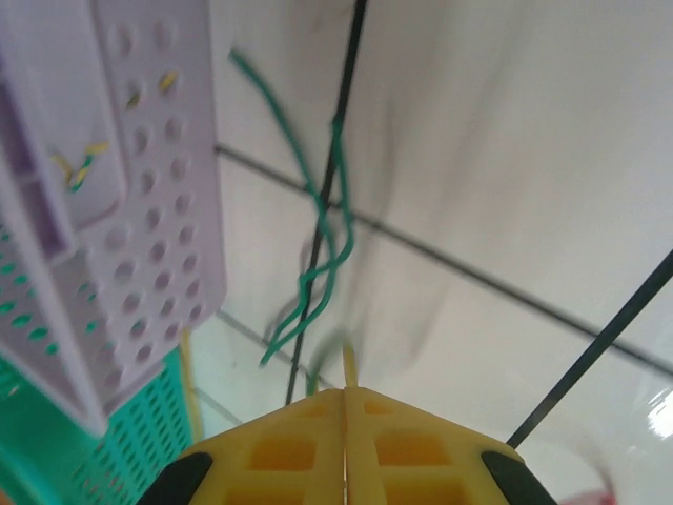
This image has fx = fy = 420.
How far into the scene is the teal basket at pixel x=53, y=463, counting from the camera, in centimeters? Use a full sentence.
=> From the viewpoint of this photo, the teal basket at pixel x=53, y=463 is 18.8 cm away.
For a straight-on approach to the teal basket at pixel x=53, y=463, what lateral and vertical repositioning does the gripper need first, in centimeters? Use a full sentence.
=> In the wrist camera view, aligning the jaws with the teal basket at pixel x=53, y=463 takes a move of 13.2 cm to the left and 9.6 cm down.
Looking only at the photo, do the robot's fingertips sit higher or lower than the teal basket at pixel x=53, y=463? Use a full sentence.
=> The robot's fingertips are higher in the photo.
